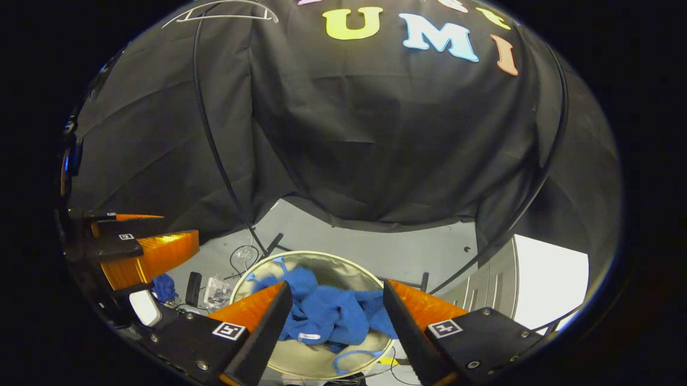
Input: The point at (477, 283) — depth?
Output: About 385 millimetres.
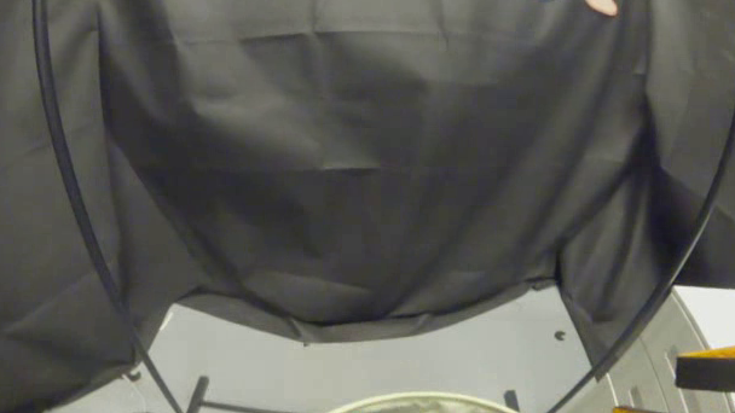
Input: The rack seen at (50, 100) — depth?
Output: About 354 millimetres.
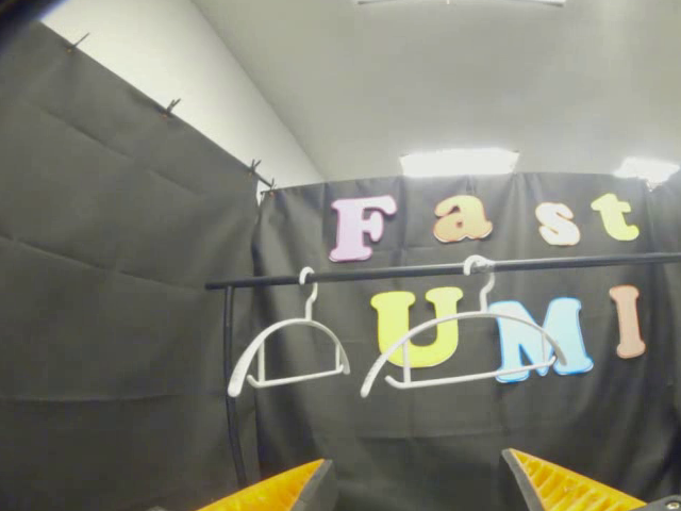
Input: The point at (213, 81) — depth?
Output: About 1841 millimetres.
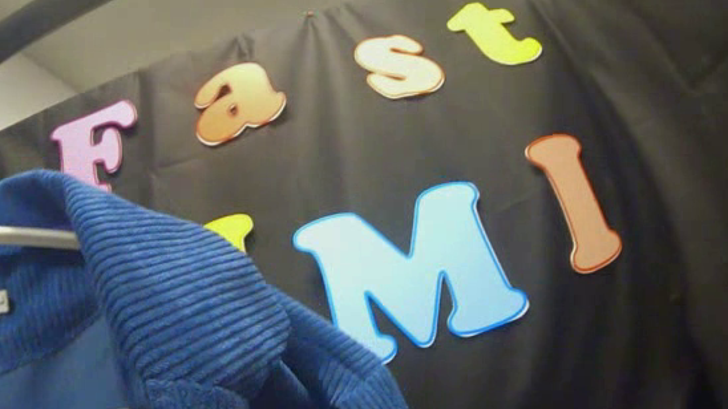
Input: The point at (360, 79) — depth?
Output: About 926 millimetres.
